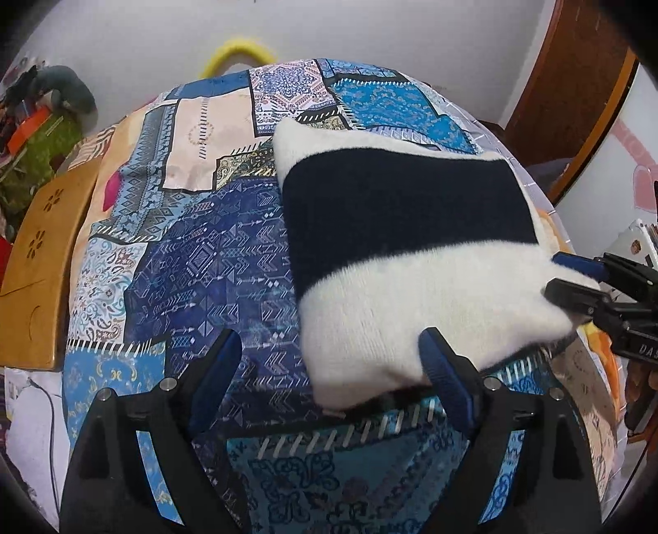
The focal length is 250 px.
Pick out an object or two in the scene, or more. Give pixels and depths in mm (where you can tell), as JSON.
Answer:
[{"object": "wide navy band", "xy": [408, 202]}, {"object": "door", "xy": [576, 95]}, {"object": "patchwork bedspread", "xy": [198, 263], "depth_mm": 197}, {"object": "wooden board", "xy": [45, 263]}]

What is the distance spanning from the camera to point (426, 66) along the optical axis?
1153 millimetres

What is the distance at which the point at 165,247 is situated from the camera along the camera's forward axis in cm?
22.5

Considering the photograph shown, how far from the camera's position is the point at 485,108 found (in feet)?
4.96

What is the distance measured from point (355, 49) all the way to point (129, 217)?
140.9 cm

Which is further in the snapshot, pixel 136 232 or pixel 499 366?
pixel 136 232

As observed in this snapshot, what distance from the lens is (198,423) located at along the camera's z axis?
6.1 cm

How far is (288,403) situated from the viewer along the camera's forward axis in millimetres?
141

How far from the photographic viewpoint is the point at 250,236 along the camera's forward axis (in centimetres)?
21.1

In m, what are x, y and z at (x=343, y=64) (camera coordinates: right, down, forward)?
(0.033, -0.500, 0.485)

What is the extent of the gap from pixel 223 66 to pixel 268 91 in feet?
2.94

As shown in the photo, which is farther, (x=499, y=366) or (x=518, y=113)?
(x=518, y=113)

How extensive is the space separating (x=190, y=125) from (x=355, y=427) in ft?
1.76

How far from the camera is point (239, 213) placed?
0.735 feet

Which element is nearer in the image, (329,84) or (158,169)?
(158,169)

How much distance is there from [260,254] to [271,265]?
0.048ft

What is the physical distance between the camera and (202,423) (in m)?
0.06

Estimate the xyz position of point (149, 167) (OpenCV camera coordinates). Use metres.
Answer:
(-0.286, -0.155, 0.305)
